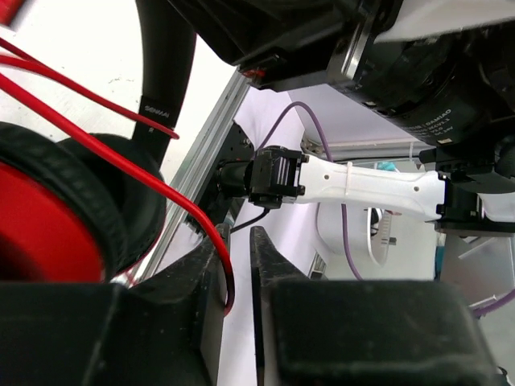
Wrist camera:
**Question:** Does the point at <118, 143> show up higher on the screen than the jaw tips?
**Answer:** Yes

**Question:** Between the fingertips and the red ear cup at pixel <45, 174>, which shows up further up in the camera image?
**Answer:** The red ear cup at pixel <45, 174>

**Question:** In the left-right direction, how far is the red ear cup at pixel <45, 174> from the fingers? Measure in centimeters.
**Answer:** Left by 6.2cm

